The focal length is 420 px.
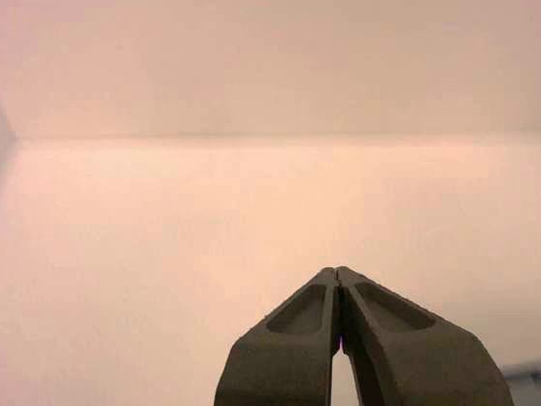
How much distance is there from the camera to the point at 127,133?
2.010 feet

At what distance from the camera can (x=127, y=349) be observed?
0.433 metres

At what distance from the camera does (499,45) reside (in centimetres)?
53.7

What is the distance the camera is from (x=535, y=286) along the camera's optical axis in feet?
1.588

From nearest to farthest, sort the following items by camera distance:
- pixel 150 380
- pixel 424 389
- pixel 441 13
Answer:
pixel 424 389 < pixel 150 380 < pixel 441 13

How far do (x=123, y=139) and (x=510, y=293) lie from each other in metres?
0.550

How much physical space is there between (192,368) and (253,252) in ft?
0.482

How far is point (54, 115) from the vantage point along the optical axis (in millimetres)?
584

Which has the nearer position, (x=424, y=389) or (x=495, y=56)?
(x=424, y=389)

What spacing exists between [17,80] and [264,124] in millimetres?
311

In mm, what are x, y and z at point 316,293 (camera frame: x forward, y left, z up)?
(111, -12, -24)

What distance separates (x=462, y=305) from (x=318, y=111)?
1.061ft

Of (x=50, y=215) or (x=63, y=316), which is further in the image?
(x=50, y=215)

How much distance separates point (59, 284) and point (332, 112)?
407 millimetres

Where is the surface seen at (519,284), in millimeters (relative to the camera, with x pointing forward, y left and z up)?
(487, -305, -99)

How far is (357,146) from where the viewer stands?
2.050 ft

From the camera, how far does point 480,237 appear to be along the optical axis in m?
0.526

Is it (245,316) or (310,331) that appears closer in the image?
(310,331)

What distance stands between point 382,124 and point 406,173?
3.42 inches

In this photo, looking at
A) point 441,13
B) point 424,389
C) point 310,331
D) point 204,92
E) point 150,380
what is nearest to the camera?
point 424,389

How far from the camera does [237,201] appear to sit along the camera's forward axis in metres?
0.552

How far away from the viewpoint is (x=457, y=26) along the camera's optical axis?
0.516 metres

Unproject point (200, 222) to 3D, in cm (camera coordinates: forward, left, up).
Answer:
(53.1, 8.5, -2.5)
